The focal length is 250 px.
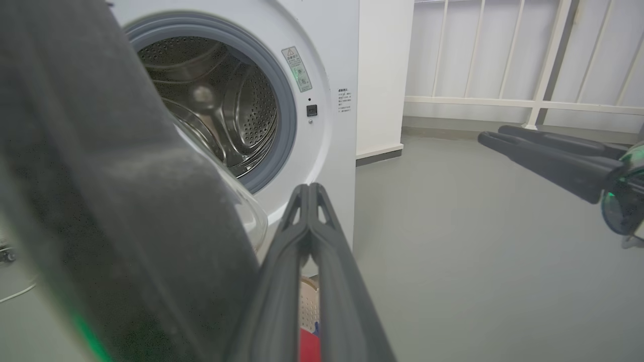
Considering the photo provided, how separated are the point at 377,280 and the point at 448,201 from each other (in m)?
0.493

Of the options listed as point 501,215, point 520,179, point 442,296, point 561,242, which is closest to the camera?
point 442,296

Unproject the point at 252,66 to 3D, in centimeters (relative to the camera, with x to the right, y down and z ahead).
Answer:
(-12.1, -19.5, 44.2)

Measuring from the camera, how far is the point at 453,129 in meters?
1.637

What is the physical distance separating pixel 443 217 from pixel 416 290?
342 mm

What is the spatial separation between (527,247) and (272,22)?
0.931 metres

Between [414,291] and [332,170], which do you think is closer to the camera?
[332,170]

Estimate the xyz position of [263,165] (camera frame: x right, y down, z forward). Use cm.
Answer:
(-11.8, -1.9, 51.8)

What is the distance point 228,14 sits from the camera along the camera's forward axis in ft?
1.235

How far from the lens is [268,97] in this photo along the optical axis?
0.480m

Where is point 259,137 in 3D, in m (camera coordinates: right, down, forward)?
(-0.124, -0.076, 0.508)

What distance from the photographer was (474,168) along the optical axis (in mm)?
1183

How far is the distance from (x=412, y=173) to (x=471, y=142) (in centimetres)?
55.5

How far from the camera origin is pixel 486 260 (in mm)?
710

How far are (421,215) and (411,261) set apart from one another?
9.13 inches

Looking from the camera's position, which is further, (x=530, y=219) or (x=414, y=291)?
(x=530, y=219)

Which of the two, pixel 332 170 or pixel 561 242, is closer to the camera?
pixel 332 170

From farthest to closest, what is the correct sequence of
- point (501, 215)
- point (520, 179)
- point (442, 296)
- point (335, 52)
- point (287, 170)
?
point (520, 179) → point (501, 215) → point (442, 296) → point (287, 170) → point (335, 52)

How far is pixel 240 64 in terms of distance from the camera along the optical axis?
0.438 m

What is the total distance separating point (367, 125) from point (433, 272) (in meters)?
0.764

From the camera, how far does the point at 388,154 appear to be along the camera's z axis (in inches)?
53.93

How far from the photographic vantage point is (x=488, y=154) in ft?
4.224

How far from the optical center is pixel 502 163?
1.202 metres
